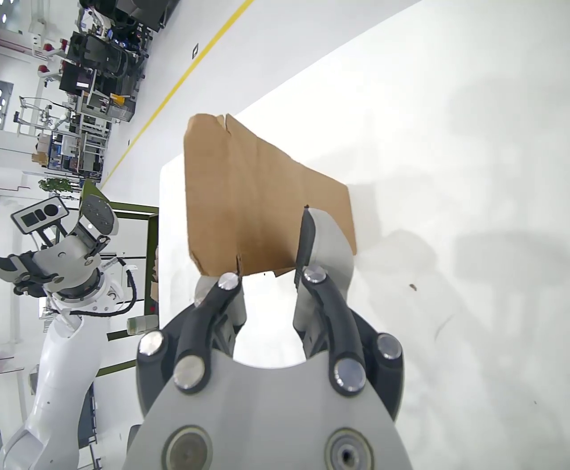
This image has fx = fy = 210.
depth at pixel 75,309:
294 millimetres
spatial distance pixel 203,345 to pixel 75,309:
372 millimetres
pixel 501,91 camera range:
140 millimetres
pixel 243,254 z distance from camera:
105 millimetres
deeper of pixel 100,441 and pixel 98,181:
Pixel 98,181
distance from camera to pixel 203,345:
64 millimetres
